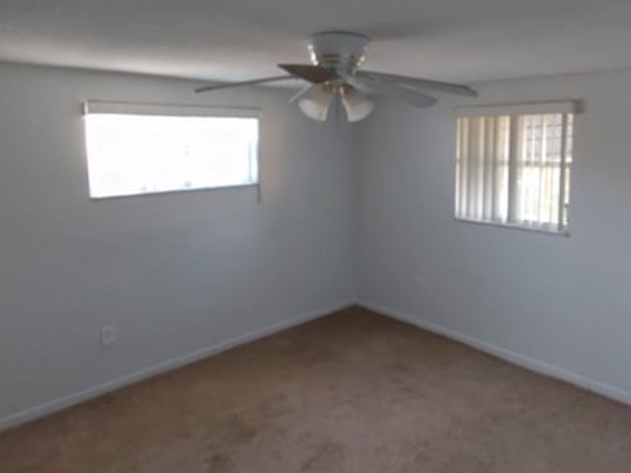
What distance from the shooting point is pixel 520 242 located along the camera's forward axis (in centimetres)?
358

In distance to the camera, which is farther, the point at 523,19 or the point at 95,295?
the point at 95,295

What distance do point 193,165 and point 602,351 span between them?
319 centimetres

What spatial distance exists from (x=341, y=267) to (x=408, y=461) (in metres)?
2.37

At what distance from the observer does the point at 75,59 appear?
2.62 m

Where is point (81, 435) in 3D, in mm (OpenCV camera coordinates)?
(-1360, 1138, 3036)

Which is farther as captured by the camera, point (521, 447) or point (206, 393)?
point (206, 393)

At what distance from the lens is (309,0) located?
147 centimetres

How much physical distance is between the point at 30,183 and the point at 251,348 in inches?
82.0

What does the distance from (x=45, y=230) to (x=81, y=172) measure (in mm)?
405

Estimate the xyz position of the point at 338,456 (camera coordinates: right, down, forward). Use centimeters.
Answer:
(13, 118, 276)

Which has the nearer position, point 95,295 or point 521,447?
point 521,447

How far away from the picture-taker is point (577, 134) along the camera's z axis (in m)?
3.12

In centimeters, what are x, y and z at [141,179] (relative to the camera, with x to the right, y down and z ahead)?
(-122, -42, 344)

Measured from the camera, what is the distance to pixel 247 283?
415 cm

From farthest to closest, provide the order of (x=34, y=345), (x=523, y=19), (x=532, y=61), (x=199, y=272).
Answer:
(x=199, y=272) → (x=34, y=345) → (x=532, y=61) → (x=523, y=19)

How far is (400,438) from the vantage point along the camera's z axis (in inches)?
114

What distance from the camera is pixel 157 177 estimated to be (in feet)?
11.6

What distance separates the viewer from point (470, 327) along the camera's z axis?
13.3 ft

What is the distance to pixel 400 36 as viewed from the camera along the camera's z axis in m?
1.95

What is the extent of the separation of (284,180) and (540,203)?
2.09 meters

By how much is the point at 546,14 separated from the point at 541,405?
8.27 feet

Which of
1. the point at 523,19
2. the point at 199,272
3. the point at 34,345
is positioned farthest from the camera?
the point at 199,272
